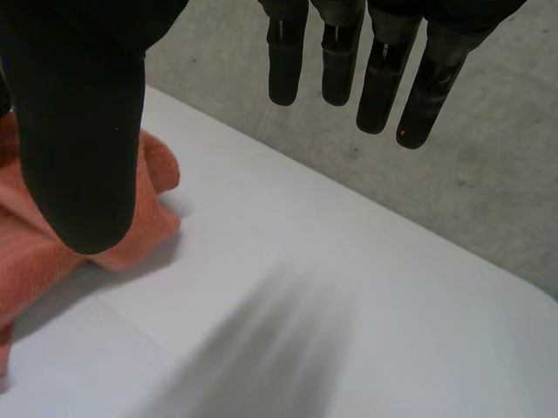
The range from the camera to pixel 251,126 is 766 mm.
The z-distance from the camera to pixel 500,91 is 564 mm.
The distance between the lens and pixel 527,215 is 597 mm.
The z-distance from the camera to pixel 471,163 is 610 mm.
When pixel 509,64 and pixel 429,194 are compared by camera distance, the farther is pixel 429,194.
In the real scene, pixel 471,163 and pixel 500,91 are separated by 126 mm, point to point.
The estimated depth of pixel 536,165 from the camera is 571 mm.
